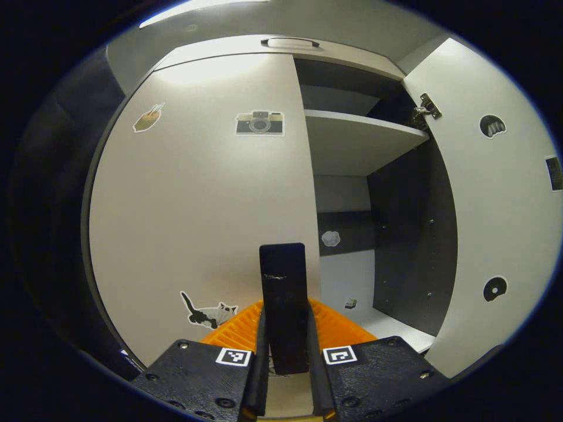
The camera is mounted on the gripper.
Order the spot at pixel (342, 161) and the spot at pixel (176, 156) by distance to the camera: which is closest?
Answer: The spot at pixel (176, 156).
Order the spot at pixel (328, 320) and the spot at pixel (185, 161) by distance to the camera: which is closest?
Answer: The spot at pixel (328, 320).
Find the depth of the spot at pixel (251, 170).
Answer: 15.8 centimetres.
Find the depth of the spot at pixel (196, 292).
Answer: 13.5 centimetres.
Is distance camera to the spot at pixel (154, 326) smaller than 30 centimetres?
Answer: Yes.
